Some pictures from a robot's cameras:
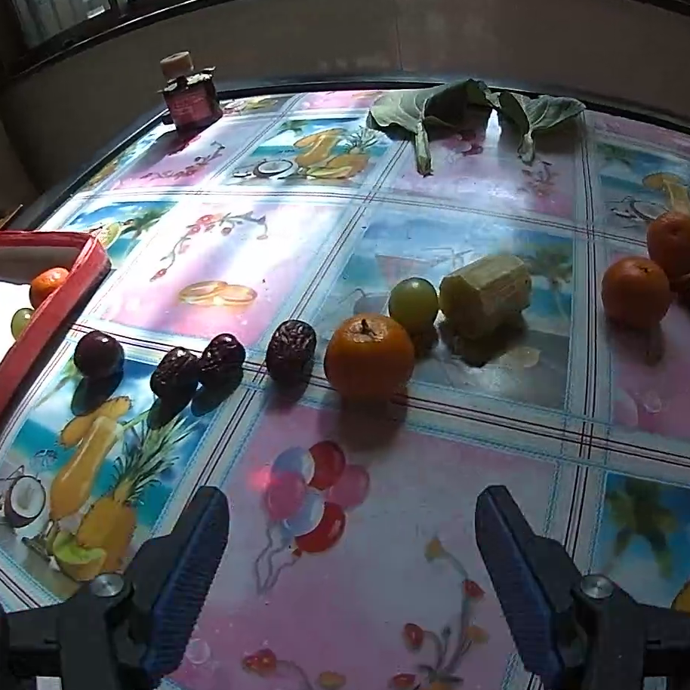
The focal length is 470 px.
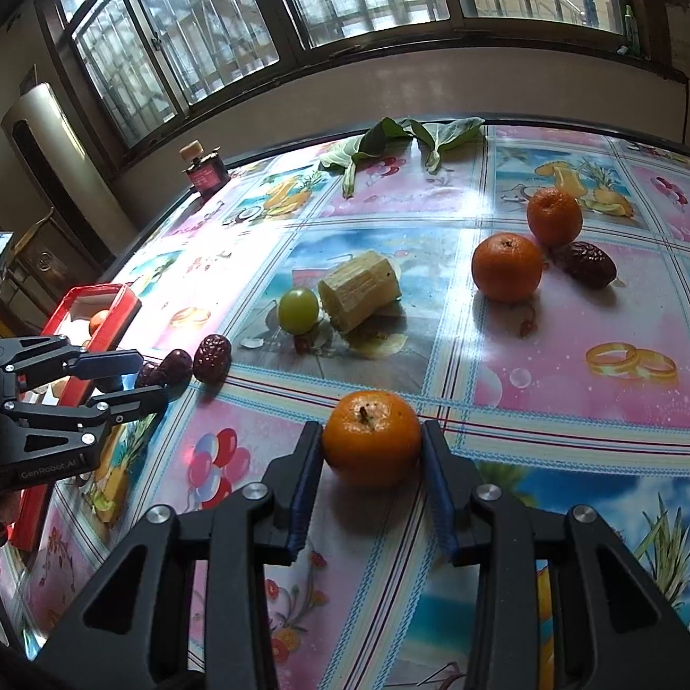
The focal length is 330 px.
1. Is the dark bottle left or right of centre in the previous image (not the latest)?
left
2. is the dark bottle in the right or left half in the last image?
left
